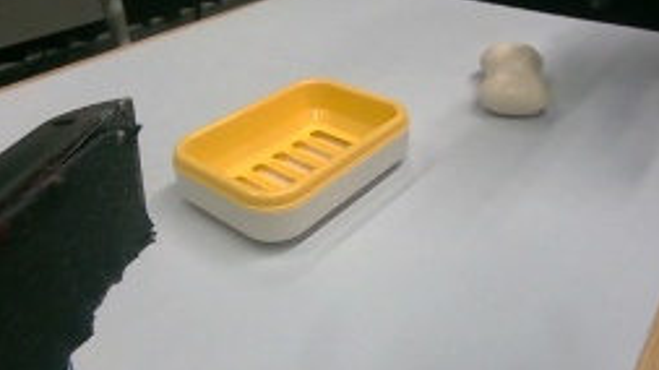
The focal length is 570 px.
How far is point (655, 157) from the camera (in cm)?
37.0
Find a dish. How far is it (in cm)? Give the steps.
Position in the image: (293, 155)
Opposite edges: (198, 209), (403, 106)
Size in pixels = sqrt((403 - 198)**2 + (209 - 106)**2) = 229 px
Real size ~ 13.7 cm
Distance = focal length * real size / size in pixels = 570 * 13.7 / 229 = 34.1 cm
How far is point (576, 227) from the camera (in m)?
0.309
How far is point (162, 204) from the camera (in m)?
0.336
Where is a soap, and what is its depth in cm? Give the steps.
Position in the image: (514, 76)
Opposite edges: (480, 79), (545, 79)
Size in pixels = 545 - 480 = 65 px
Real size ~ 4.7 cm
Distance = focal length * real size / size in pixels = 570 * 4.7 / 65 = 41.2 cm
